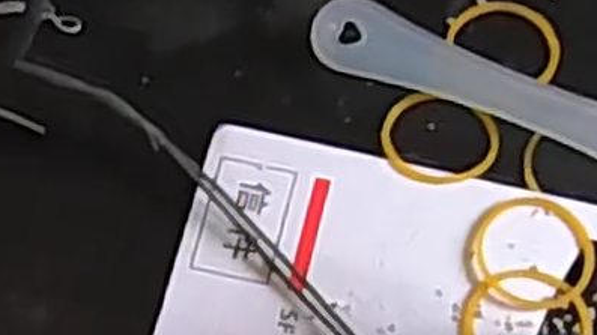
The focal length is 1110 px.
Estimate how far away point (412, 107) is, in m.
0.288
